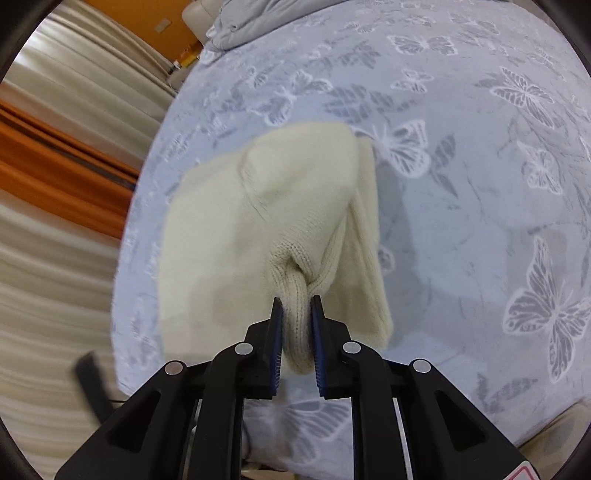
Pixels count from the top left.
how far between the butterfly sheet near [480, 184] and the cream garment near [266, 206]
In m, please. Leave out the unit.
0.207
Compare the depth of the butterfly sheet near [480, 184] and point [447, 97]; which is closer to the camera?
butterfly sheet near [480, 184]
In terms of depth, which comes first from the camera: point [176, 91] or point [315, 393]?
point [315, 393]
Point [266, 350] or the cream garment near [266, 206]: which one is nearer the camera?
point [266, 350]
